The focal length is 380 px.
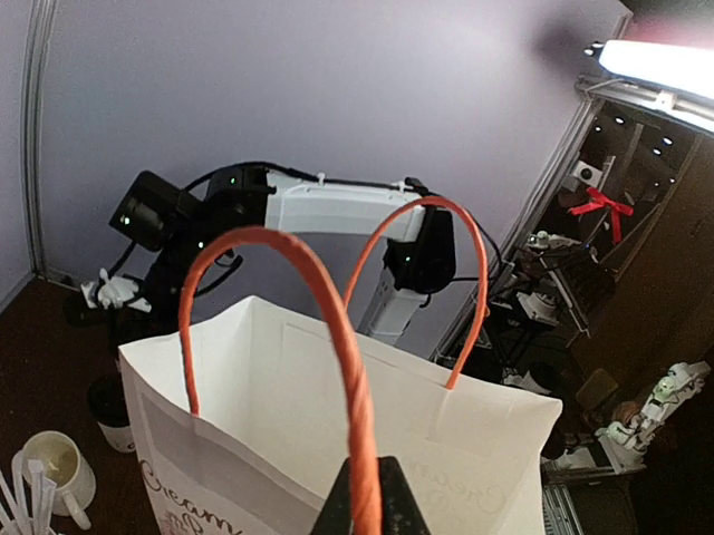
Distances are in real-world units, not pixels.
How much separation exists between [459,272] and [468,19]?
490 millimetres

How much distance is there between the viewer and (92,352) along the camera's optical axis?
0.564 meters

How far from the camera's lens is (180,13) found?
464 mm

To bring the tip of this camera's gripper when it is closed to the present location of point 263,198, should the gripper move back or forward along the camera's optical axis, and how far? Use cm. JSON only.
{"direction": "forward", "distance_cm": 26.1}

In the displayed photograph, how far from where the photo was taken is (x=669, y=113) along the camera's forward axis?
0.361 m

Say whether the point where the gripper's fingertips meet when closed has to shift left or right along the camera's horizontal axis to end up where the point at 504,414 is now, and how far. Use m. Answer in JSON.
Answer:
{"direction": "right", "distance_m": 0.073}

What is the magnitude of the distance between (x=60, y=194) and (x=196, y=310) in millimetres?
411

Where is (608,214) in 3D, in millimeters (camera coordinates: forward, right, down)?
(488, 369, -97)

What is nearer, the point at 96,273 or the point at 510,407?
the point at 510,407

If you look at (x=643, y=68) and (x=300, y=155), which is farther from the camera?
(x=300, y=155)

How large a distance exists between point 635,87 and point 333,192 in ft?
1.636

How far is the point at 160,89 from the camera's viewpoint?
20.90 inches

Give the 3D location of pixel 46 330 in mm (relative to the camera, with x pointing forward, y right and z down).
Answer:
(544, -627, 102)

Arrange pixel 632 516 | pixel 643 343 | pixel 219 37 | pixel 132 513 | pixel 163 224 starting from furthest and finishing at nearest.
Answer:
1. pixel 643 343
2. pixel 632 516
3. pixel 219 37
4. pixel 132 513
5. pixel 163 224

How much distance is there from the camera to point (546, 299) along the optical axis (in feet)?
4.286

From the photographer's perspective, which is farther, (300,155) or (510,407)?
(300,155)

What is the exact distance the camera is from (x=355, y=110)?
1.928 feet

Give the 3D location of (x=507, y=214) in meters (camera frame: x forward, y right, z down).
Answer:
(0.711, 0.280, -0.127)

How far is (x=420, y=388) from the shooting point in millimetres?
208

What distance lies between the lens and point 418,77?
1.843 ft

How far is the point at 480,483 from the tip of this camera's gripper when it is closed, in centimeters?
12.7

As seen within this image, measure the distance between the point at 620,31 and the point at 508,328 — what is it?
1.066m

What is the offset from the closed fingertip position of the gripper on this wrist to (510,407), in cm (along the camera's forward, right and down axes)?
(9.0, 7.5, 1.6)

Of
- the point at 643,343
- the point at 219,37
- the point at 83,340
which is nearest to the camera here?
the point at 219,37

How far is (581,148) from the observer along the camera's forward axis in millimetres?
612

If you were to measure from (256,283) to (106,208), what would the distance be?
362mm

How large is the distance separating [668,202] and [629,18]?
2366 mm
